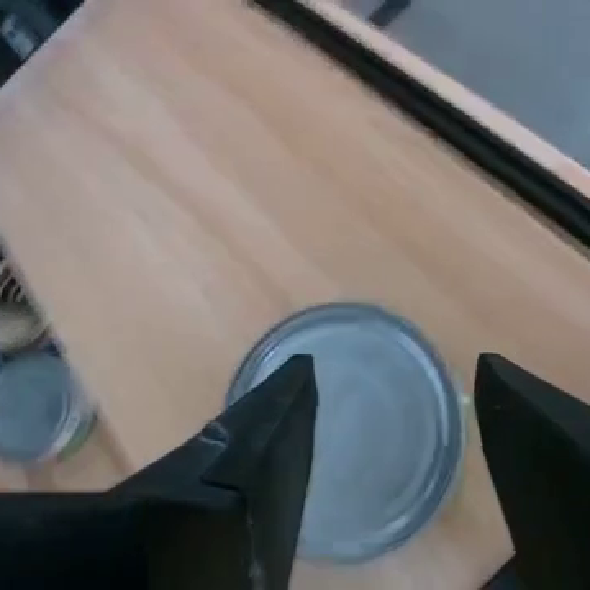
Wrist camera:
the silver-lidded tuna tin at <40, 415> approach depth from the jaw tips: 24.9 centimeters
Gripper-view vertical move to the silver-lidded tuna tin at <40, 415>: Down
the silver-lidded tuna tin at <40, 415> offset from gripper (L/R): Left by 25.1 centimeters
